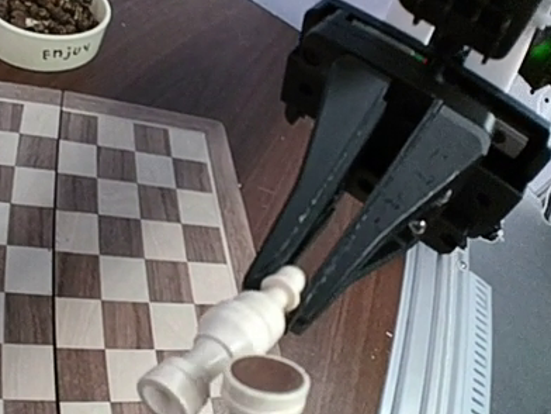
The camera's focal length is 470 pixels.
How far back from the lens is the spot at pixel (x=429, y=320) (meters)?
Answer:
That's 0.430 meters.
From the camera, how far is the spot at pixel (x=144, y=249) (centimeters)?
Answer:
That's 29.6 centimeters.
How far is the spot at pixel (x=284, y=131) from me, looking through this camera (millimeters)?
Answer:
Approximately 497 millimeters.
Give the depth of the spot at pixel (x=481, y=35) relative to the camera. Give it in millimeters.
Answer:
It's about 108 millimeters away.
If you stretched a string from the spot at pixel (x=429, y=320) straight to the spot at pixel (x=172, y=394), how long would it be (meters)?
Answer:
Straight line: 0.388 meters.
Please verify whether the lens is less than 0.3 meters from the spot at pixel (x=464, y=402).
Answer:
no
